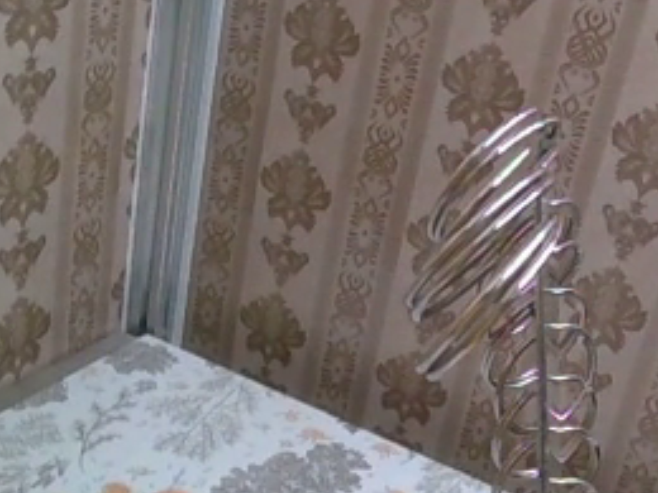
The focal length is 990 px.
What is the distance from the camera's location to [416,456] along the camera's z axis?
31.74 inches

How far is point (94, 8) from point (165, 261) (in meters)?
0.242

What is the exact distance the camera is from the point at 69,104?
2.620ft

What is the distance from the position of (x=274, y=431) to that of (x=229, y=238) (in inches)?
7.56

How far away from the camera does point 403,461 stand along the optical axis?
0.797 meters

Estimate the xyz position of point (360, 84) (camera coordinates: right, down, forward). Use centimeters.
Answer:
(2.8, -12.9, 80.6)

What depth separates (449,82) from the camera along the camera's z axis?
2.515 ft

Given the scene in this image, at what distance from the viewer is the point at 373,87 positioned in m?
0.801

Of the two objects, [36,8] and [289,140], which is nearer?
[36,8]

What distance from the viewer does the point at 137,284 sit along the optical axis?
94.6 cm

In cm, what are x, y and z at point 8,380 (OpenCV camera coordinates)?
(-25.2, 10.9, 84.8)

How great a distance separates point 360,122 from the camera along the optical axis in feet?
2.677

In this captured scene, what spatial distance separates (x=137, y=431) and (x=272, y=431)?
102 millimetres

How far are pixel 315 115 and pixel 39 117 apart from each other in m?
0.207

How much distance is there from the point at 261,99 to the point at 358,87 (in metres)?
0.092

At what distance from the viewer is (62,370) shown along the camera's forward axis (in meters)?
0.849

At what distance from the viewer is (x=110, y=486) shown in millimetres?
723

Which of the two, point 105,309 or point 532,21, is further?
point 105,309

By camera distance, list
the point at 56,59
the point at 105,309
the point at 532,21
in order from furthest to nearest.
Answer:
the point at 105,309 > the point at 56,59 > the point at 532,21

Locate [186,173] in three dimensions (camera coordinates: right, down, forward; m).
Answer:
(-0.120, -0.063, 0.903)

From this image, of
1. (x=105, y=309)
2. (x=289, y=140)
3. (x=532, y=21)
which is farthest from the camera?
(x=105, y=309)

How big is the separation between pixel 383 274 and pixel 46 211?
0.267 m

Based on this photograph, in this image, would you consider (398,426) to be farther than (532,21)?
Yes
